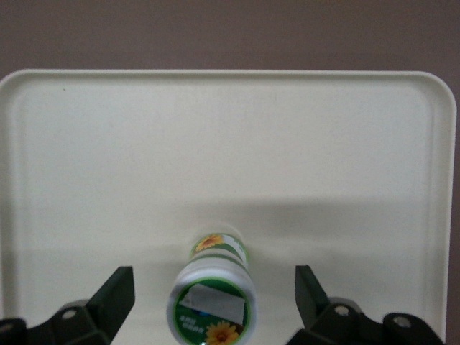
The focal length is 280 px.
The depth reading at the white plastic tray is 24.3 cm.
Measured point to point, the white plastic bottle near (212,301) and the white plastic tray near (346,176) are 15.9 cm apart.
